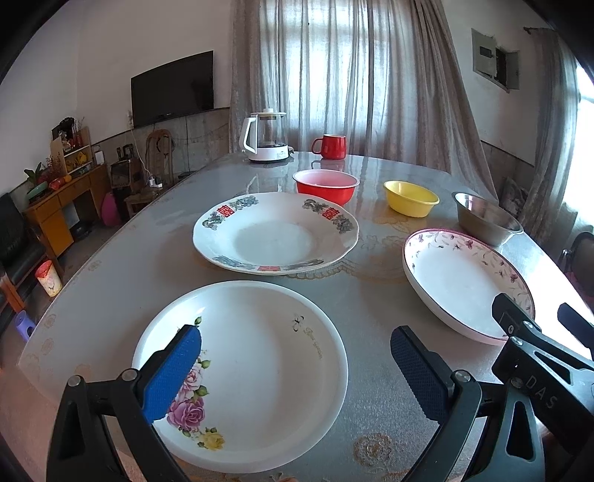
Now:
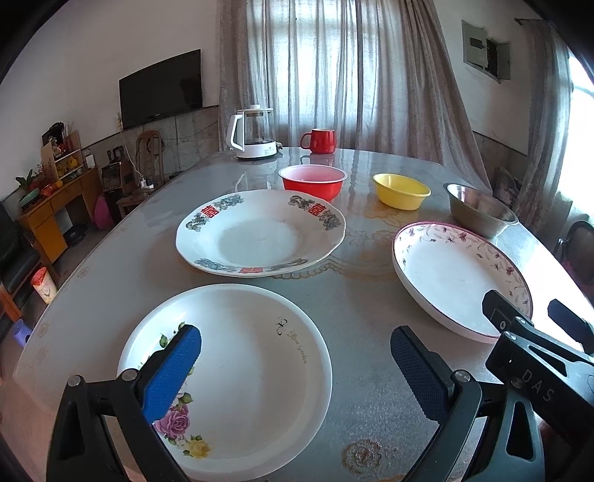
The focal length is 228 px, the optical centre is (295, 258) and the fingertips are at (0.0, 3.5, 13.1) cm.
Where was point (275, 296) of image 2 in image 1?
[292, 294]
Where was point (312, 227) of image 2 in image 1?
[325, 230]
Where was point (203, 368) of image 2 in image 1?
[220, 362]
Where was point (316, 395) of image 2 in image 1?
[331, 390]
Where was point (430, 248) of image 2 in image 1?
[437, 255]
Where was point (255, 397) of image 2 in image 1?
[272, 391]
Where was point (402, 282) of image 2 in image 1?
[412, 285]
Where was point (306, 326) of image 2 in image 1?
[322, 323]
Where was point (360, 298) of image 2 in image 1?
[371, 299]
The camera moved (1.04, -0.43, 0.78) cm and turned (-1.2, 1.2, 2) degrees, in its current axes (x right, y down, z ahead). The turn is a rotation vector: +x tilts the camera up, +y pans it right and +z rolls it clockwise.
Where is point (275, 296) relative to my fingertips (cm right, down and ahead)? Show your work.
Match in image 1: (292, 294)
Lens distortion: too large to triangulate
Depth by eye ≈ 17.0 cm
Right of the camera = (x - centre x) * depth / focal length = (275 - 295) * 17.0 / 228 = -1.5 cm
Down from the camera = (y - centre y) * depth / focal length = (296 - 258) * 17.0 / 228 = 2.8 cm
From the fingertips = (right, down, depth) - fingertips = (-1.5, 2.8, 17.0) - (0.0, 3.5, 13.1) = (-1.5, -0.7, 3.9) cm
If I closed now, would that point be between the fingertips? no
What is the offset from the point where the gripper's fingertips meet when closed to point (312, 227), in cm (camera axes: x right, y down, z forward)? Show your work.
Match in image 1: (325, 230)
Lens distortion: small
With the camera's turn undone = (325, 230) rotated by (1.2, -1.2, -2) degrees = (319, 224)
Shift in x = 319 - 312 = 7 px, too small to triangulate
Depth by eye ≈ 27.6 cm
Right of the camera = (x - centre x) * depth / focal length = (312 - 295) * 27.6 / 228 = 2.1 cm
Down from the camera = (y - centre y) * depth / focal length = (227 - 258) * 27.6 / 228 = -3.8 cm
From the fingertips = (right, down, depth) - fingertips = (2.1, -3.8, 27.6) - (0.0, 3.5, 13.1) = (2.1, -7.3, 14.5) cm
If I closed now, would that point be between the fingertips? no
